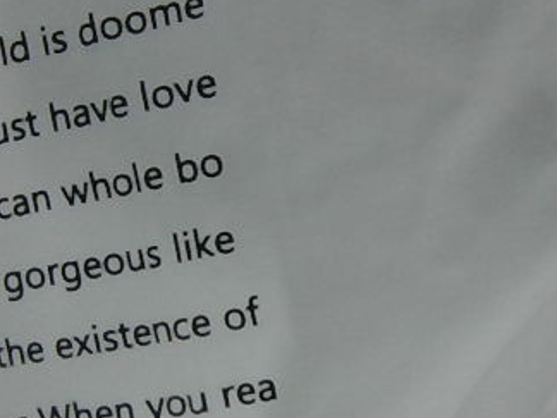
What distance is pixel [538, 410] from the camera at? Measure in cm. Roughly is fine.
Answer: 21 centimetres
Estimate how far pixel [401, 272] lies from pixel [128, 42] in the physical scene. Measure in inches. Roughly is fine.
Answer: 4 inches
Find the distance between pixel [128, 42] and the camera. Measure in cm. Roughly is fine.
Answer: 24 centimetres
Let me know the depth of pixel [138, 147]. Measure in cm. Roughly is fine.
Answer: 24 centimetres
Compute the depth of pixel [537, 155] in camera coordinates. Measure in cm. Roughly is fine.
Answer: 21 centimetres
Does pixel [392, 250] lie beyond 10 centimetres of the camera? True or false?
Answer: true
